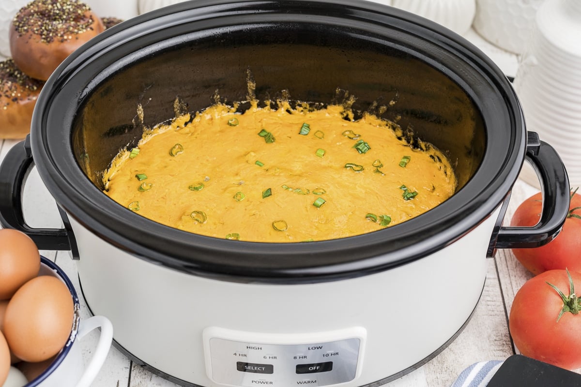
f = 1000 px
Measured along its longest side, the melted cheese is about 268 millimetres.
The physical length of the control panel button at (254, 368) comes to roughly 25 millimetres.
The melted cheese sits 774 millimetres from the camera.
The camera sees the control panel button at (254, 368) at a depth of 656 millimetres.
